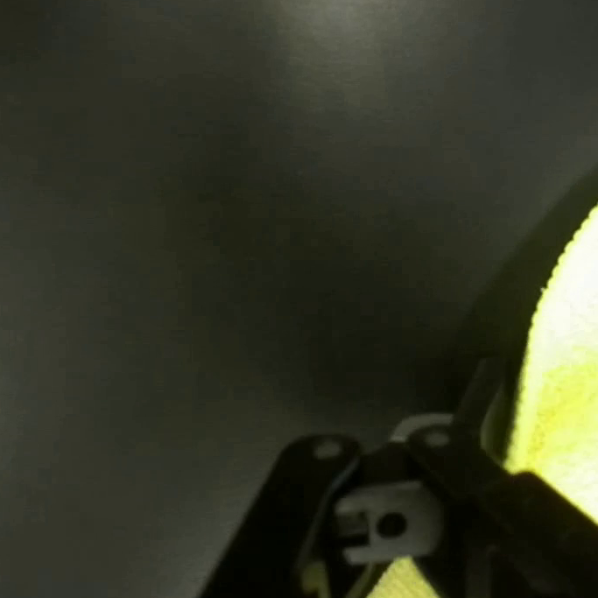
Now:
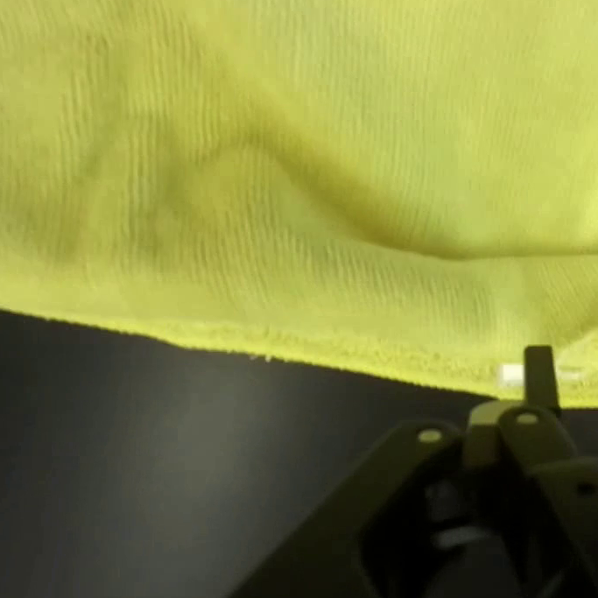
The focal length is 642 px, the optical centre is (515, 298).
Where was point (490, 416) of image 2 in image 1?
on the gripper
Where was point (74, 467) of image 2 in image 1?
out of view
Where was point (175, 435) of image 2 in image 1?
out of view
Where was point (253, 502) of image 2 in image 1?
out of view
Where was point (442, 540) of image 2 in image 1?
on the gripper
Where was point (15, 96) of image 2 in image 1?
out of view
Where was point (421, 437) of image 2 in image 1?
on the gripper
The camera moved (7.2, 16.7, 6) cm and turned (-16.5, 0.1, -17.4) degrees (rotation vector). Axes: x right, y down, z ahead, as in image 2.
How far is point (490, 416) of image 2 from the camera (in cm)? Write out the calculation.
Match in image 1: it moves with the camera, so can't triangulate
Estimated depth ≈ 14.5 cm
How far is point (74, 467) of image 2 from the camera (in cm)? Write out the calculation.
Match in image 1: out of view, so can't triangulate
Estimated depth ≈ 23.5 cm
